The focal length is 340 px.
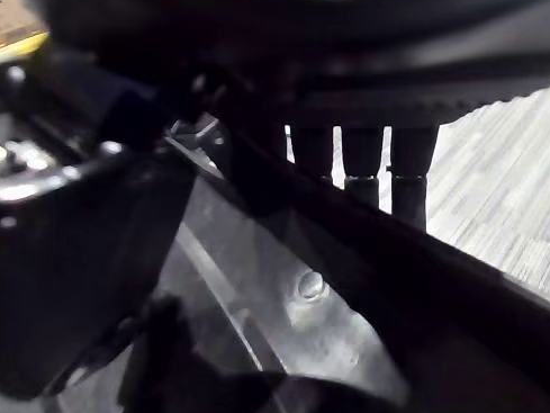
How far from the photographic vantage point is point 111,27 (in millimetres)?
44

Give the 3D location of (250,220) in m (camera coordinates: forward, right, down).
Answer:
(0.090, -0.006, 0.004)

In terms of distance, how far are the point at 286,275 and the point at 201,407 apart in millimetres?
31

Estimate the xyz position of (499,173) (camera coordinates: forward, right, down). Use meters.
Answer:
(0.875, 0.623, -0.088)

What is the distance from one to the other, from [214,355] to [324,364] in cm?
2.5

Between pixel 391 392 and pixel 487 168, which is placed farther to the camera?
pixel 487 168

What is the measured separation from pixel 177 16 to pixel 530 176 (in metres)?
1.052

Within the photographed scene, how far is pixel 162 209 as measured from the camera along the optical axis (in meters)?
0.053

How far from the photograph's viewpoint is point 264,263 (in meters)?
0.083

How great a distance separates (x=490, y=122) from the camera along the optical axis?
1058 mm

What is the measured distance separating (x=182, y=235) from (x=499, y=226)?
2.803 ft

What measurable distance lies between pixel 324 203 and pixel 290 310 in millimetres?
26

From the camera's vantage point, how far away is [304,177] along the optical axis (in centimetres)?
8.3

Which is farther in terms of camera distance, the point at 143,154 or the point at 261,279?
the point at 261,279

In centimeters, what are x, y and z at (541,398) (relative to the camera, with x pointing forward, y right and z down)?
(5.0, 4.3, 3.1)

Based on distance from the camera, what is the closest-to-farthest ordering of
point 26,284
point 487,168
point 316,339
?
1. point 26,284
2. point 316,339
3. point 487,168

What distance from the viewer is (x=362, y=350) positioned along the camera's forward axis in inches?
2.58

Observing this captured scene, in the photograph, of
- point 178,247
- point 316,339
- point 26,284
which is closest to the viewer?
point 26,284

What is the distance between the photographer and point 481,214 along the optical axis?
0.803 meters

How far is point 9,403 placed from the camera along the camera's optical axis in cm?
8.4

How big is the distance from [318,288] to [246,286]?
1.8 cm

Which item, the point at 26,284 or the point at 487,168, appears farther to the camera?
the point at 487,168

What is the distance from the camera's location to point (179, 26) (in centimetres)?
4.2
